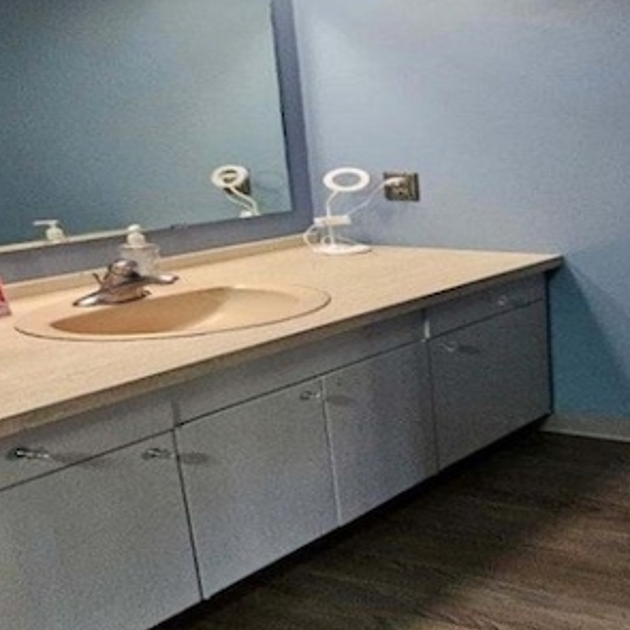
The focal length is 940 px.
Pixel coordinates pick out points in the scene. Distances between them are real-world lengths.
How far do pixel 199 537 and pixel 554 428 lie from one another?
1674mm

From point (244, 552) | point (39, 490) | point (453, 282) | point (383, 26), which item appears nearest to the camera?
point (39, 490)

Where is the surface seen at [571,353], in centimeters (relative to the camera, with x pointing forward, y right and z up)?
(331, 92, -14)

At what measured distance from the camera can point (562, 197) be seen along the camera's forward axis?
3141 millimetres

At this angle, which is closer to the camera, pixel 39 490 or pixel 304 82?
pixel 39 490

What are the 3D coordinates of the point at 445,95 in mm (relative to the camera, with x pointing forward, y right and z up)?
(3257, 462, 784)

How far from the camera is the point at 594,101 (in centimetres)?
299

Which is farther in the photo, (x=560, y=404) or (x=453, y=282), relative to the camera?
(x=560, y=404)

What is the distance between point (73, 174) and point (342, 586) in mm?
1366

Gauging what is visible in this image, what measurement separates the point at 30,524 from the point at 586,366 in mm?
2040

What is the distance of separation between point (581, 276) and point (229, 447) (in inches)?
60.0

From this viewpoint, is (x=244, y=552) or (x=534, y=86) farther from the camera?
(x=534, y=86)

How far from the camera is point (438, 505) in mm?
3030

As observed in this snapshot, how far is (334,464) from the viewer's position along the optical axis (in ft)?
8.27

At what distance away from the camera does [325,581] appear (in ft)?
8.75

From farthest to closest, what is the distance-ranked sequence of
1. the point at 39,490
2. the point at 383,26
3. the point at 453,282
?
the point at 383,26, the point at 453,282, the point at 39,490

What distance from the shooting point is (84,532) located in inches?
78.7

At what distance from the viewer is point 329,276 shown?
2.95m

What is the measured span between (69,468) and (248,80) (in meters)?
1.73

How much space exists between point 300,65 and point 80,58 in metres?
0.99

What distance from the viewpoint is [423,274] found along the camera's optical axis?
9.61ft

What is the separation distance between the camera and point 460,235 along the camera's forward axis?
11.1 feet

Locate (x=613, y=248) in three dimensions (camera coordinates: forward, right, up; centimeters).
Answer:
(310, 102, 22)
